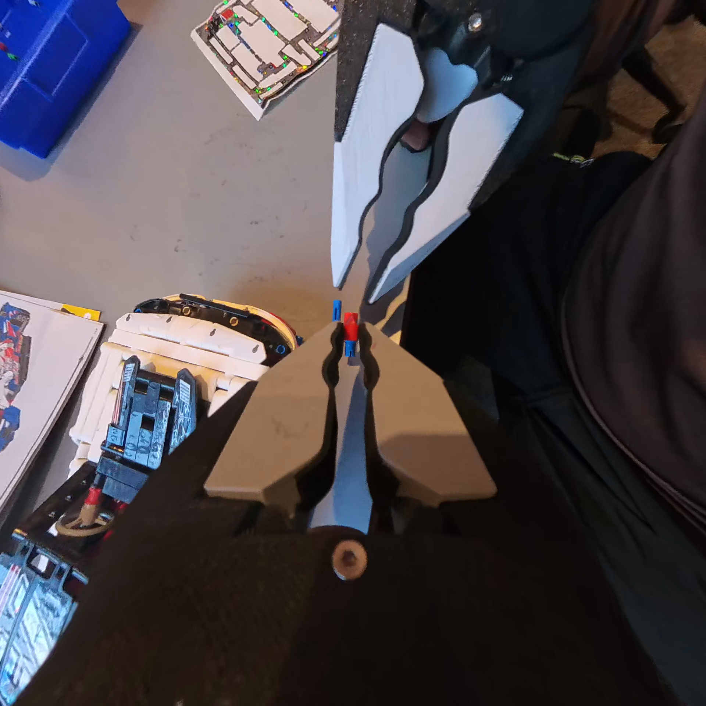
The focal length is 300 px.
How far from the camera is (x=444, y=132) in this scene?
12.9 centimetres

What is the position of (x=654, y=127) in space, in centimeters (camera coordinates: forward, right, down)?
(80.7, 82.2, -61.4)

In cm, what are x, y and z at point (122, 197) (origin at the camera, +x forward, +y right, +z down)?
(29.4, -22.9, -15.4)

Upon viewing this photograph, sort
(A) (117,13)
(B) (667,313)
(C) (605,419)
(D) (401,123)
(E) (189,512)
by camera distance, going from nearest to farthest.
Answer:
1. (E) (189,512)
2. (D) (401,123)
3. (B) (667,313)
4. (C) (605,419)
5. (A) (117,13)

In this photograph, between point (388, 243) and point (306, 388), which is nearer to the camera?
point (306, 388)

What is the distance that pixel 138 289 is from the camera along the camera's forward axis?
10.49 inches

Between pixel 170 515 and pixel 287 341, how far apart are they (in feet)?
0.355

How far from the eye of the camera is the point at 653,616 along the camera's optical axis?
0.661ft

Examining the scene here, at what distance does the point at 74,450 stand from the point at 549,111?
0.385 metres

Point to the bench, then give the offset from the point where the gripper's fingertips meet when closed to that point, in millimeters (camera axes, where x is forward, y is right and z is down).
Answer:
(160, 198), offset (129, -182, -131)

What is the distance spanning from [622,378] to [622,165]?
0.200 m

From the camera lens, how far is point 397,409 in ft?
0.279

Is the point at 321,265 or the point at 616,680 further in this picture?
the point at 321,265

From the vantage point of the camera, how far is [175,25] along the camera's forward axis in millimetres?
324

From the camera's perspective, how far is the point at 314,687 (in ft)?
0.124

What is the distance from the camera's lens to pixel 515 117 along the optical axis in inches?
4.80

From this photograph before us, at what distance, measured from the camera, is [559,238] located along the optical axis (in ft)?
0.900

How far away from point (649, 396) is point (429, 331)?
18.2 centimetres
